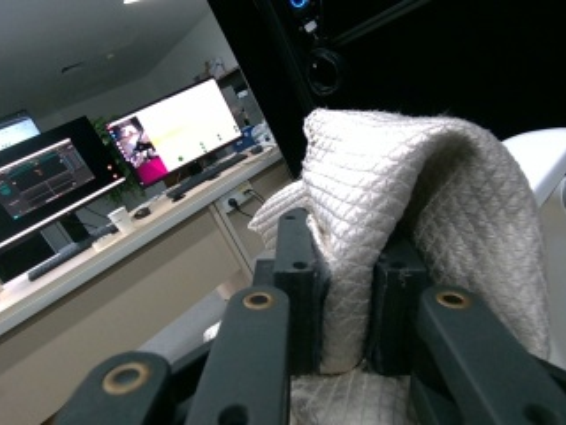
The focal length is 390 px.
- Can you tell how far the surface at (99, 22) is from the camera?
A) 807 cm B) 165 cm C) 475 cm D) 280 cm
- C
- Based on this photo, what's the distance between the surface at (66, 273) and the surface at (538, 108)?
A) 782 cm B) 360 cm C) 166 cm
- C
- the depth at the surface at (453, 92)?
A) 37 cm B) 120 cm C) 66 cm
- B
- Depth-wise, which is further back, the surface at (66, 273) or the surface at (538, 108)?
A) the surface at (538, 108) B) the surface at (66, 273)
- B
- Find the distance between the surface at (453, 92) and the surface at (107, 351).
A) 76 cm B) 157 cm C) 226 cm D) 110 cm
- B
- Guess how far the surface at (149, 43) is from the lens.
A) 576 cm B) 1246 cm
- A
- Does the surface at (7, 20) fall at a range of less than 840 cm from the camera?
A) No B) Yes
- B
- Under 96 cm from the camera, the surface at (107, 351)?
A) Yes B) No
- B
